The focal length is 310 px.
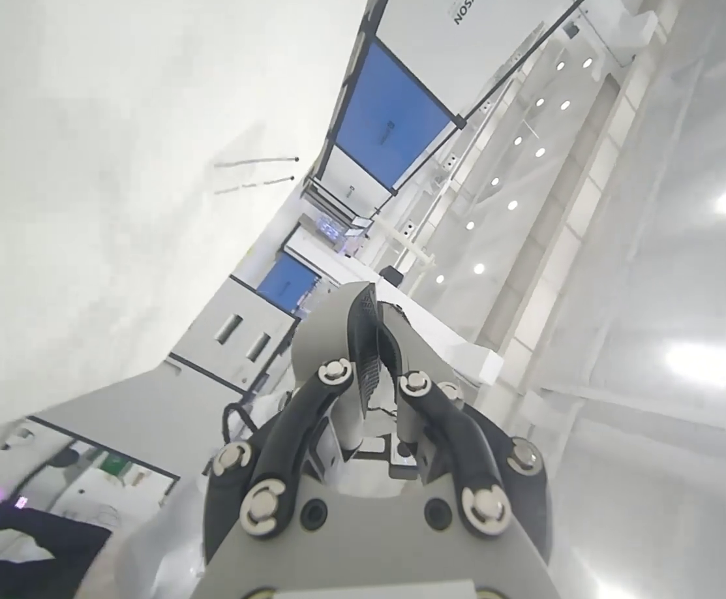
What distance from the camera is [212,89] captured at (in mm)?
226

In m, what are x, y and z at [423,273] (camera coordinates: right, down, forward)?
(1.121, -0.477, 5.294)

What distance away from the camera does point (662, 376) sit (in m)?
3.079

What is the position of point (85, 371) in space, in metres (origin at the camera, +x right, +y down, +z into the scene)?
(-0.300, 0.078, 0.328)

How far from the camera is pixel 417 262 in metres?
5.446

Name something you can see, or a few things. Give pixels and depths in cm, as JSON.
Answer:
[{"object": "ceiling", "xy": [682, 280], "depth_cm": 328.1}]

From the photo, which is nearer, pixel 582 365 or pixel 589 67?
pixel 582 365

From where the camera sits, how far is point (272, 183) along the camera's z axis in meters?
0.520

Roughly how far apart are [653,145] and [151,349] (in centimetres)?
652.4

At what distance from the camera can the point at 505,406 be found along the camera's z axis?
14.074 ft

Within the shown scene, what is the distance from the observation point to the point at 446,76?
6.390 feet

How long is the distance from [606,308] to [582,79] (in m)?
4.502

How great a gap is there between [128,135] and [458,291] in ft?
18.414

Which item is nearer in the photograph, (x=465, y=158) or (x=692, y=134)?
(x=692, y=134)

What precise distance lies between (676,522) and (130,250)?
4.380 m

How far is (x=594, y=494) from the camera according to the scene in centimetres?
307.4

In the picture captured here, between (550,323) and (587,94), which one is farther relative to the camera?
(587,94)

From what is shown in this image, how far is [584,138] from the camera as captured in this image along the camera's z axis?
4925mm
